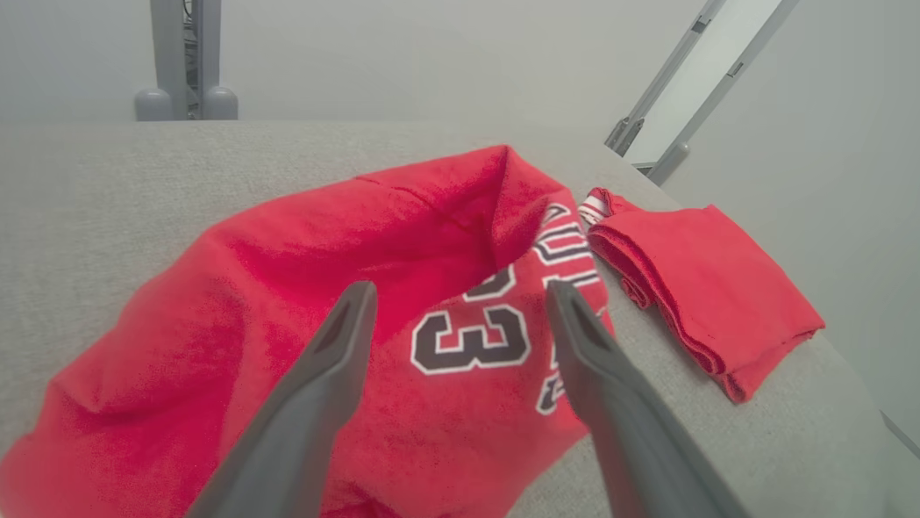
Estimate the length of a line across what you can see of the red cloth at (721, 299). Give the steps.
Actual size ≈ 17.6 cm
Endpoints: (621, 198), (781, 359)
Apparent size = √((781 − 621)² + (359 − 198)²) = 227 px
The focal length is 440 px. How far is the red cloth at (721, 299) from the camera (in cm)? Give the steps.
Distance = focal length × actual size ÷ apparent size = 440 × 17.6 ÷ 227 = 34.1 cm
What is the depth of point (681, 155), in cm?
107.3
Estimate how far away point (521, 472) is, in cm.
11.7
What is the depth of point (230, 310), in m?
0.130
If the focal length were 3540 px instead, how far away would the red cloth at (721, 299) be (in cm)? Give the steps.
Distance = focal length × actual size ÷ apparent size = 3540 × 17.6 ÷ 227 = 274.5 cm
